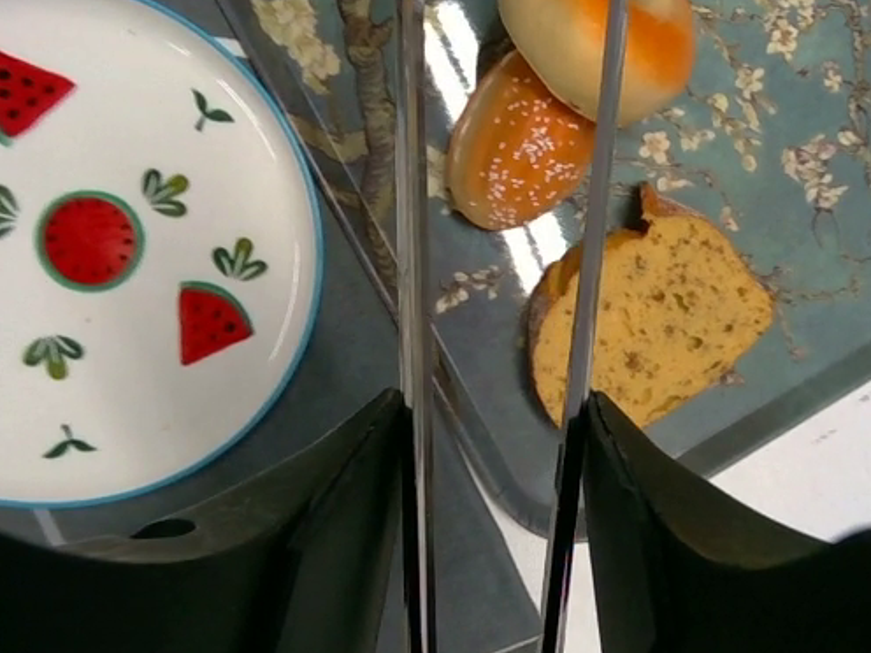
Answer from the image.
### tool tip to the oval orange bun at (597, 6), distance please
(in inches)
about 6 in

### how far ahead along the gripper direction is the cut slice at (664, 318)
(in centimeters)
about 11 cm

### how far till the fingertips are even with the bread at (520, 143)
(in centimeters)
about 14 cm

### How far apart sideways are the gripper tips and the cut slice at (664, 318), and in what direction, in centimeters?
right: 7 cm

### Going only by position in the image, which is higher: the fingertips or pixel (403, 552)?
the fingertips

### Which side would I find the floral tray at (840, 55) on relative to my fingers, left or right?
right

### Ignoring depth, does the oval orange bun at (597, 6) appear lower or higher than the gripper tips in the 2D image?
higher

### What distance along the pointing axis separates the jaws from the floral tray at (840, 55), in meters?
about 0.24 m

